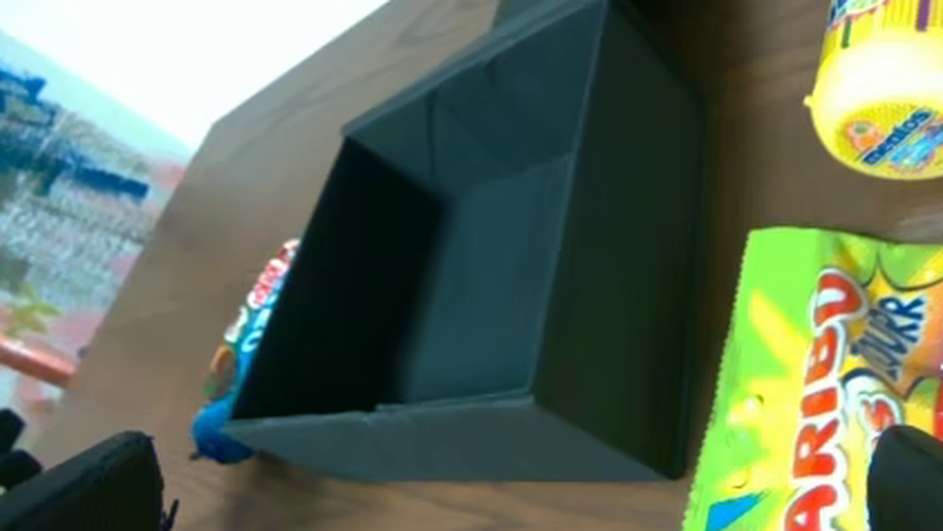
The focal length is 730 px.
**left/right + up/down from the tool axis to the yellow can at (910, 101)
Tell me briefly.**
122 mm right and 13 mm up, roughly.

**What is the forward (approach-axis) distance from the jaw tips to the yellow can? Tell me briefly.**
144 mm more.

